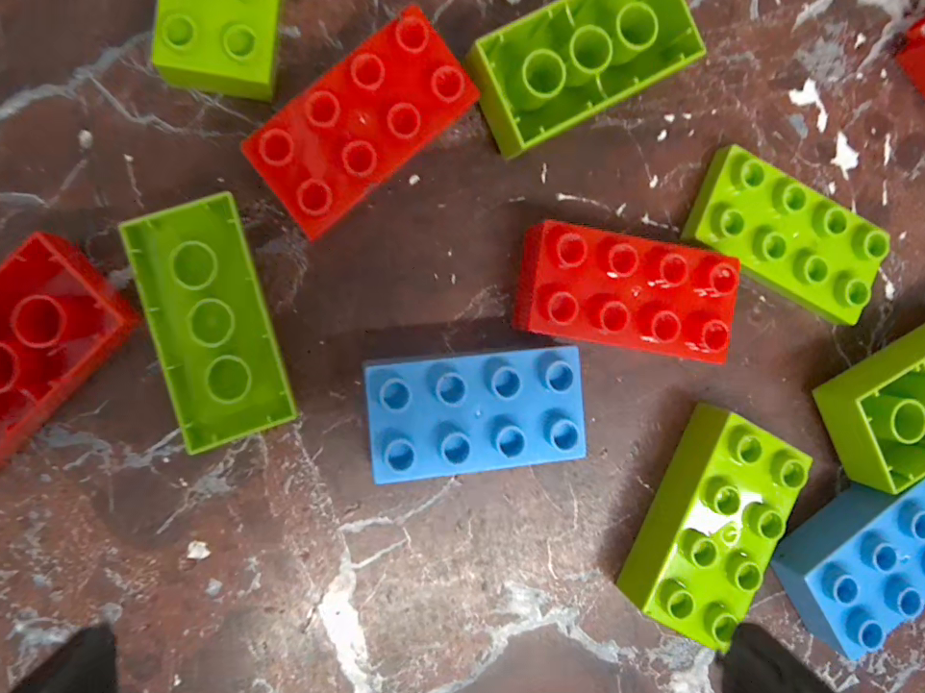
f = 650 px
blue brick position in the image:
x=473, y=411
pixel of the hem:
Not in view
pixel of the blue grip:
Blue grip not found
